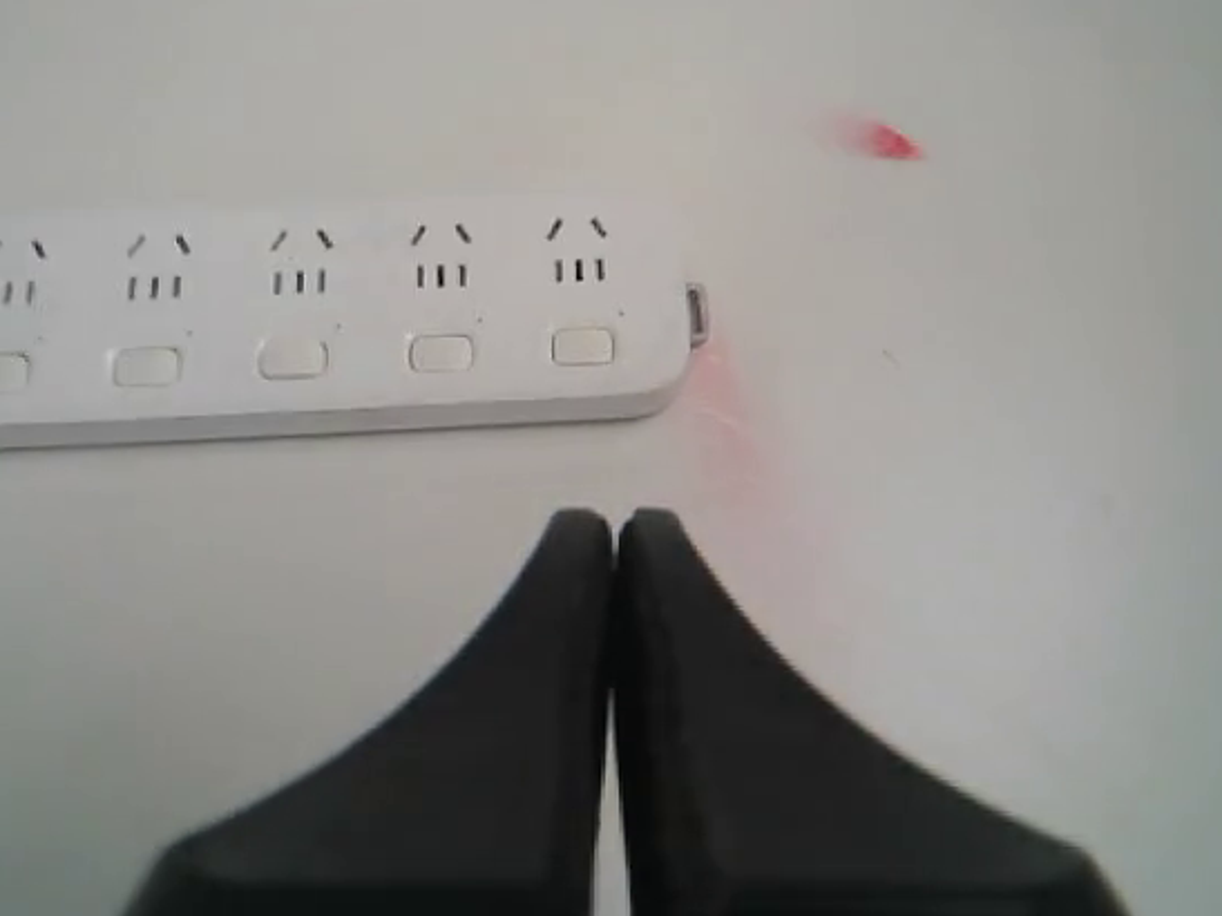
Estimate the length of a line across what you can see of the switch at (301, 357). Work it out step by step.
Actual size ~ 2.0 cm
Edges: (258, 357), (327, 357)
Apparent size = 327 - 258 = 69 px
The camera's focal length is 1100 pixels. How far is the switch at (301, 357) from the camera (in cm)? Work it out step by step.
Depth = focal length * actual size / apparent size = 1100 * 2.0 / 69 = 31.9 cm
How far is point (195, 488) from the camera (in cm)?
32.1
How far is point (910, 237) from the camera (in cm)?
36.6
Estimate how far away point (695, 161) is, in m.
0.37
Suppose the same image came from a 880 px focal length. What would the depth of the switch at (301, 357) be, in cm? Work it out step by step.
Depth = focal length * actual size / apparent size = 880 * 2.0 / 69 = 25.5 cm
